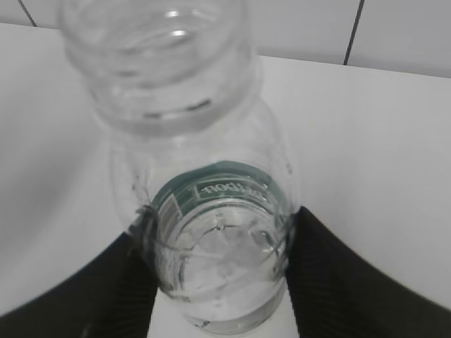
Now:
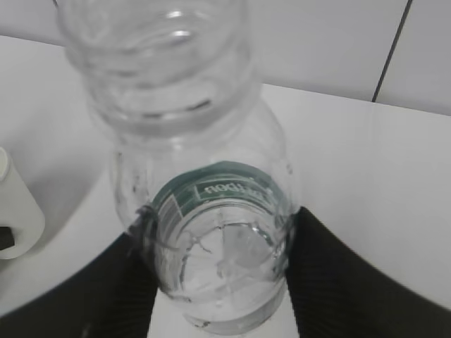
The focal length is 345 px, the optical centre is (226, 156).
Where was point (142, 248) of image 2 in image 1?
on the gripper
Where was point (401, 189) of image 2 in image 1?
[375, 150]
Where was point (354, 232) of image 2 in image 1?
[331, 195]
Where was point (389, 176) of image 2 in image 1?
[363, 138]
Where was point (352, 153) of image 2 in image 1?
[326, 117]
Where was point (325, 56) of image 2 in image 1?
[295, 19]
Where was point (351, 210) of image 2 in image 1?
[327, 173]
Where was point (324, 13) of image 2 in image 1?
out of view
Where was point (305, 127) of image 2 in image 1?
[278, 94]
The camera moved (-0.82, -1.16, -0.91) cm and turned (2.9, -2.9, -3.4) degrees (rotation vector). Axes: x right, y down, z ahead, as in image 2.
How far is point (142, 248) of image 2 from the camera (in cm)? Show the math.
Match in image 1: it moves with the camera, so can't triangulate
Depth by eye ≈ 9.3 cm
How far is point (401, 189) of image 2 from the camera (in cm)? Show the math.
Match in image 1: (375, 150)
Lens distortion: small
Corrected for the turn = (375, 150) rotated by (-2.9, 2.9, 3.4) degrees = (396, 177)
Disparity in y = 177 - 189 = -12 px
Pixels from centre = 177 - 156 = 21 px
Depth = (focal length × move down - pixels from centre × move ahead) / disparity = (345 × (-1.16) - 21 × (-0.91)) / (-12) = (-400.2 - (-19.11)) / (-12) = -381.09 / (-12) = 31.8 cm
